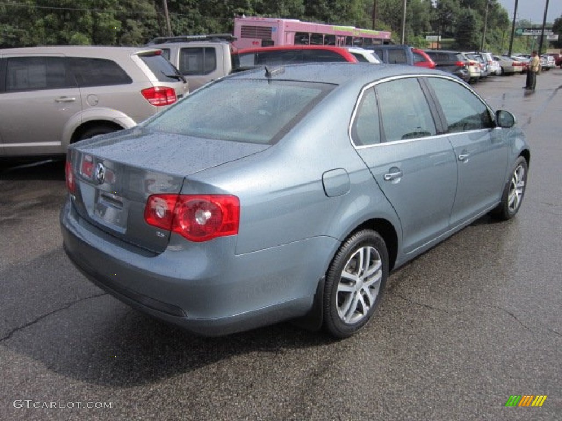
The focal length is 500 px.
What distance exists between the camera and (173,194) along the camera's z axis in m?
2.32

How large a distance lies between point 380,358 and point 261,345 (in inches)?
27.4

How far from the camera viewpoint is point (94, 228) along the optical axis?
2.79 m

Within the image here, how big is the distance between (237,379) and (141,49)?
555 cm

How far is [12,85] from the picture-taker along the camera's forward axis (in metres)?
6.46

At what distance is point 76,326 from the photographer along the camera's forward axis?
10.3 ft

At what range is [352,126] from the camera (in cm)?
291

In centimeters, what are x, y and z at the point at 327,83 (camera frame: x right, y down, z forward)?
(29, -80, 311)

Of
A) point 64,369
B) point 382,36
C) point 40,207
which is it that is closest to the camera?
point 64,369

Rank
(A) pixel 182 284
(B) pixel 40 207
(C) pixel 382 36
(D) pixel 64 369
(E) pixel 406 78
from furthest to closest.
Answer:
(C) pixel 382 36, (B) pixel 40 207, (E) pixel 406 78, (D) pixel 64 369, (A) pixel 182 284

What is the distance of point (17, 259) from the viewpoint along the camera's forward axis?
4.20m

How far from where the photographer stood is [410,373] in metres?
2.68

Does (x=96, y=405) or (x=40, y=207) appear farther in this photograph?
(x=40, y=207)

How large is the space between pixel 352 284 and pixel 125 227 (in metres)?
1.33

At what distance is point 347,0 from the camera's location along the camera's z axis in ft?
159

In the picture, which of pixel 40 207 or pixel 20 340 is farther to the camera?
pixel 40 207

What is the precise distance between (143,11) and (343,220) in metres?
34.9

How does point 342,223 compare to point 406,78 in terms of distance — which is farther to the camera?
point 406,78

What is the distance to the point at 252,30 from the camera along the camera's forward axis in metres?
20.7

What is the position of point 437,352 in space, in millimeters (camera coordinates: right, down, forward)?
(897, 818, 2855)

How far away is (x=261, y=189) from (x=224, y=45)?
8495 millimetres

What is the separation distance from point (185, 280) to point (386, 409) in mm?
1152

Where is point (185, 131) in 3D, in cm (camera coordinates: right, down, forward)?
(-59, -49, 306)
